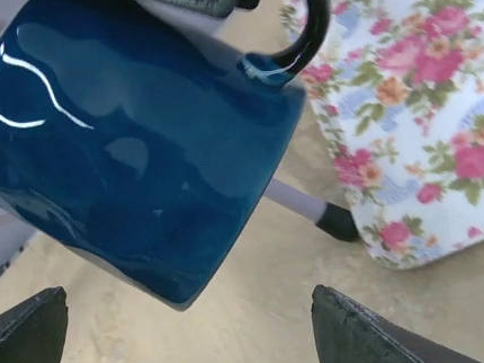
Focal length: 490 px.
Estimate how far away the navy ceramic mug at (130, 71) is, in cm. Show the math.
Real size ≈ 8.7 cm
Edges: (21, 10), (281, 156)
Apparent size = √((281 - 21)² + (156 - 10)²) = 298 px
Distance = focal length × real size / apparent size = 490 × 8.7 / 298 = 14.3 cm
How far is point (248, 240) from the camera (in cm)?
36.7
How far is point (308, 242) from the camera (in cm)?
33.1
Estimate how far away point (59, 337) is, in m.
0.142
